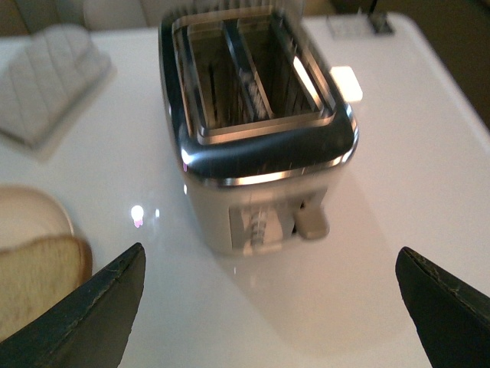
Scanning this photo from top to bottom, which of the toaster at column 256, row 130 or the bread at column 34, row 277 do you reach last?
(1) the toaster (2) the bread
(2) the bread
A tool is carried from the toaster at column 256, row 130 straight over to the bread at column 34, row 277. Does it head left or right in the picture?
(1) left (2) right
(1) left
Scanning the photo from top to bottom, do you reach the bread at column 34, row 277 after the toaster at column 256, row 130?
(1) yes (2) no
(1) yes
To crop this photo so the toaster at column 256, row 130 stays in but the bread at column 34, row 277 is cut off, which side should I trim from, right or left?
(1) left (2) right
(1) left
